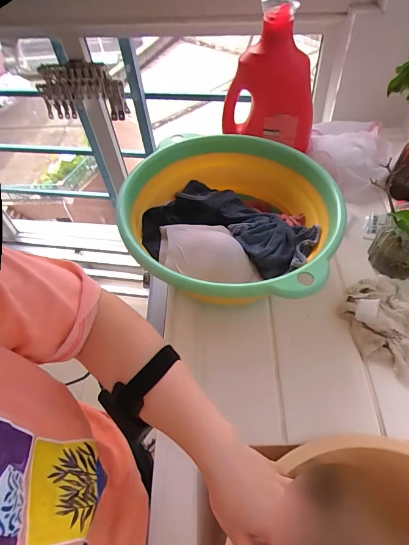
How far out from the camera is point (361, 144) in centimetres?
76.3

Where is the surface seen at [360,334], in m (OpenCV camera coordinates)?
(0.246, 0.098, 0.538)

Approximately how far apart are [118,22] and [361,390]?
1.14 metres

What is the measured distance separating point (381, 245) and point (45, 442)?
0.58 m

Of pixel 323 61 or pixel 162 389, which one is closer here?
pixel 162 389

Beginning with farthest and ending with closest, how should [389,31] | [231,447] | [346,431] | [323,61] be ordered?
[323,61] → [389,31] → [346,431] → [231,447]

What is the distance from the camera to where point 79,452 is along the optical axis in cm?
34.2

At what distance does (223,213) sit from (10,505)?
1.701 feet

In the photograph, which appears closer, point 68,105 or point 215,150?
point 215,150

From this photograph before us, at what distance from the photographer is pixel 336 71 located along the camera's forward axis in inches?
41.23

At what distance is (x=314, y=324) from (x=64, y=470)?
41.2cm

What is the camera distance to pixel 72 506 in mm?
306

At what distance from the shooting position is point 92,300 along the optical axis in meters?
0.34

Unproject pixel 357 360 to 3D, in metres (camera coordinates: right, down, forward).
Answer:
(0.235, 0.136, 0.525)

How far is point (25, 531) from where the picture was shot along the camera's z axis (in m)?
0.27

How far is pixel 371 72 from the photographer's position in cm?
101.7

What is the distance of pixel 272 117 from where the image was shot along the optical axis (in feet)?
2.28

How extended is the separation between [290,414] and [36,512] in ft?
1.10

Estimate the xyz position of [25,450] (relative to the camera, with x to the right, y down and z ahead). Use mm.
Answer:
(-152, 151, 290)

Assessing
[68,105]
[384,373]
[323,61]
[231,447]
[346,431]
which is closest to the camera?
[231,447]

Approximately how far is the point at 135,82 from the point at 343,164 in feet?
2.81

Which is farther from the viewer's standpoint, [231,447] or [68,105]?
[68,105]

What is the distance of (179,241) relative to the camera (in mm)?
564
